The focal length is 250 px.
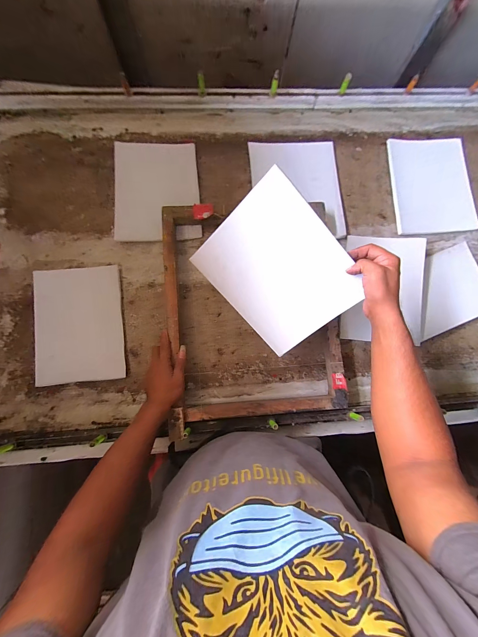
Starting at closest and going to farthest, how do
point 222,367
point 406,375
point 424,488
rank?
point 424,488 < point 406,375 < point 222,367

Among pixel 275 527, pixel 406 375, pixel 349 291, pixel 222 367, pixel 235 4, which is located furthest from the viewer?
pixel 235 4

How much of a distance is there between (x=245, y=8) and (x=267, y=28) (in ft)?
0.28

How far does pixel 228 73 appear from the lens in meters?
0.97

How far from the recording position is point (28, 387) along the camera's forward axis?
0.57 meters

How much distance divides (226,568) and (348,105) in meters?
1.00

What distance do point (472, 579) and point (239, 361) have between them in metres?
0.47

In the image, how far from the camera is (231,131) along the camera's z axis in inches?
27.36

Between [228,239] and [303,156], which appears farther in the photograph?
[303,156]

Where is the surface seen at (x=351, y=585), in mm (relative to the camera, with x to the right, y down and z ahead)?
(91, 218, 194)

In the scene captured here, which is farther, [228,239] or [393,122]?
[393,122]

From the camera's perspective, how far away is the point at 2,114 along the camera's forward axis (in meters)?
0.65

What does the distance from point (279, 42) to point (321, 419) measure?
118.0cm

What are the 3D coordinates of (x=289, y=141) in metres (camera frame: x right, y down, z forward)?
(0.134, -0.464, 0.698)

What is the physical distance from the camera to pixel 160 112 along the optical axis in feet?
2.27

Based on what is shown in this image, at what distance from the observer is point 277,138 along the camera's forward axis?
694 millimetres

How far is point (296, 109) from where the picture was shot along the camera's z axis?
712 mm

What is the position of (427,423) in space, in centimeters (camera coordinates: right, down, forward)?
(26.2, 14.8, 34.7)

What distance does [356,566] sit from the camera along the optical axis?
209 mm

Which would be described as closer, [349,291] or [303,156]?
[349,291]

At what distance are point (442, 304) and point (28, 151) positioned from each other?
1.11 meters

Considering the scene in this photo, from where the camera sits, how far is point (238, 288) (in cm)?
51.7

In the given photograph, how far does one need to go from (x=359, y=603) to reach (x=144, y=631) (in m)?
0.17
